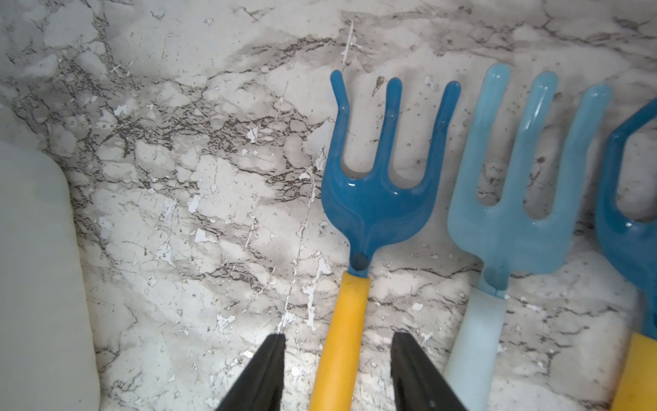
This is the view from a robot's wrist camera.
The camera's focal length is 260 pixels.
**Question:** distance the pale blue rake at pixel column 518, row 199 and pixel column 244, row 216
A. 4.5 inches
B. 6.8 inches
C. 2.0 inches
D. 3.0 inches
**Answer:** B. 6.8 inches

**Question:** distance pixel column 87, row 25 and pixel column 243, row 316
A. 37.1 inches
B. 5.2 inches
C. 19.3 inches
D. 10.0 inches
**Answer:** D. 10.0 inches

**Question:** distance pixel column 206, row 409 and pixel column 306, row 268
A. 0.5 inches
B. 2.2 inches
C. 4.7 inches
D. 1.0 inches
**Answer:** C. 4.7 inches

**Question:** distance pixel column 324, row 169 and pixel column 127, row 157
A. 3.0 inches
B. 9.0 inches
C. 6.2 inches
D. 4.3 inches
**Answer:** C. 6.2 inches

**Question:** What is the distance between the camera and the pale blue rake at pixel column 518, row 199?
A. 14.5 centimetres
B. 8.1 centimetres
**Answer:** A. 14.5 centimetres

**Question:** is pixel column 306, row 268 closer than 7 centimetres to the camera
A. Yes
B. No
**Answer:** B. No

